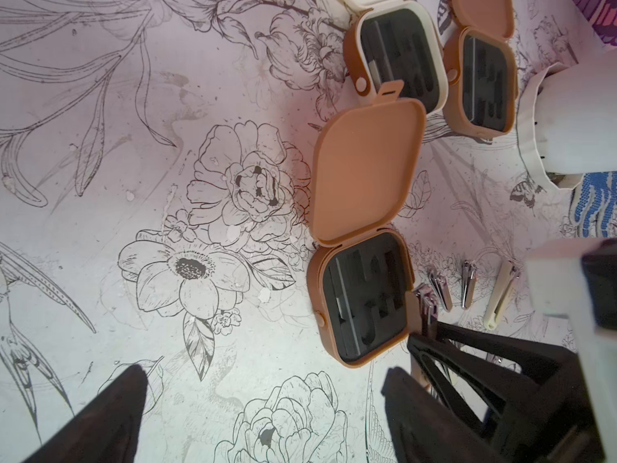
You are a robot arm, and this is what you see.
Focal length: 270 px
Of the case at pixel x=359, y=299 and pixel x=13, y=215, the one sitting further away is the case at pixel x=359, y=299.
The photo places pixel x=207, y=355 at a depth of 21.2 centimeters.
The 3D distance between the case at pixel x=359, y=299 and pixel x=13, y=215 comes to 27.3 centimeters.
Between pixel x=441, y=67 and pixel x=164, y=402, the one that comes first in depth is pixel x=164, y=402.
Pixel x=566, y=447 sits 14.8 centimeters from the camera.
